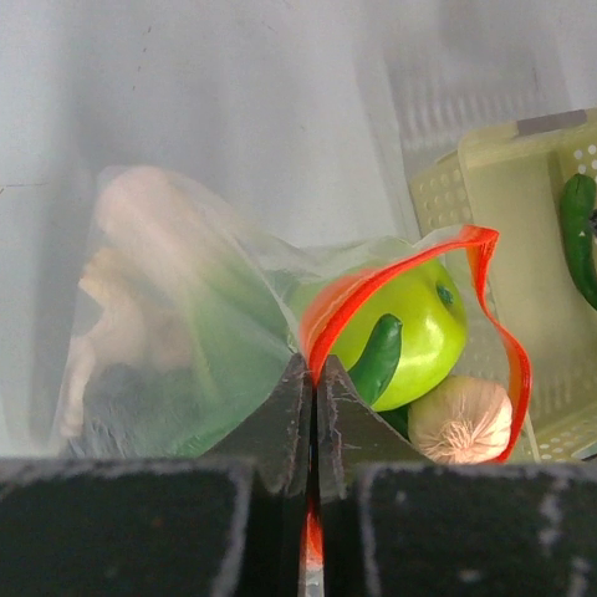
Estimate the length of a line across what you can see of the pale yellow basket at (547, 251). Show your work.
Real size ~ 29.4 cm
Edges: (515, 122), (596, 444)
Size in the image = sqrt((596 - 515)**2 + (444 - 122)**2) = 332 px
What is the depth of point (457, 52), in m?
0.504
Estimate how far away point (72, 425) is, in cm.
35.0
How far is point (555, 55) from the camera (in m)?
0.558
